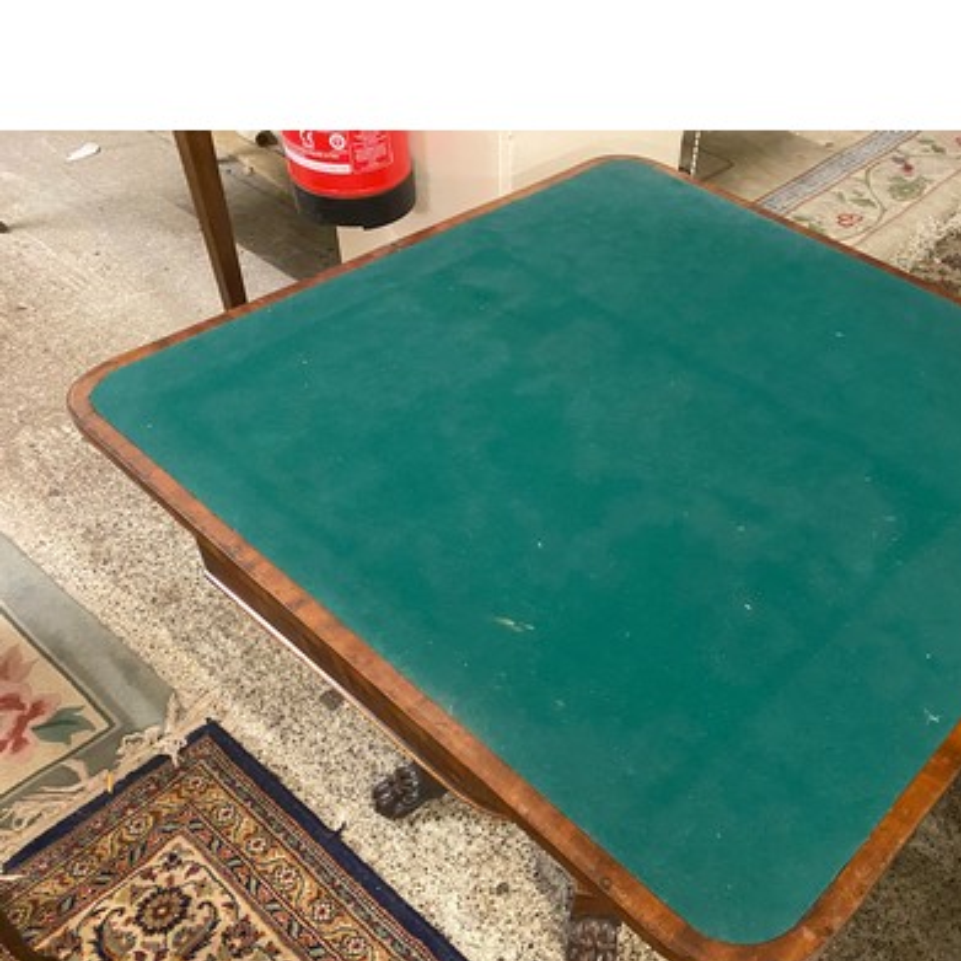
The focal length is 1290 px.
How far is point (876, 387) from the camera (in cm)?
114.3
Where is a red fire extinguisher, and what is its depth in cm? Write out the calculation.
Location: (350, 175)
Edge pixels: (286, 165), (414, 185)
Span in pixels = sqrt((414 - 286)^2 + (185 - 165)^2) = 130 px
Real span ≈ 15.9 cm
Distance from the camera = focal length * real span / span in pixels = 1290 * 15.9 / 130 = 157.8 cm
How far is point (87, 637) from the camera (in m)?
1.43
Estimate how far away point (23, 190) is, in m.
2.06
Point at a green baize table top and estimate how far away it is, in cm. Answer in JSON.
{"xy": [662, 507], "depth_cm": 104.4}
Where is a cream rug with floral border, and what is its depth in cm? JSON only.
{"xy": [881, 180], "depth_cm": 227.1}
